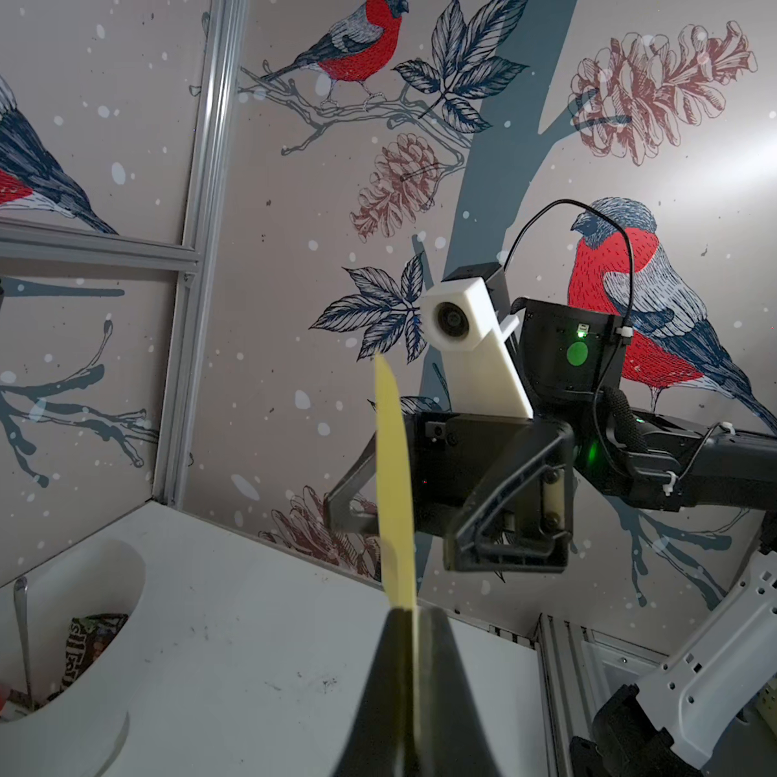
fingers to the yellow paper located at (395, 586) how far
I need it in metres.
0.010 m
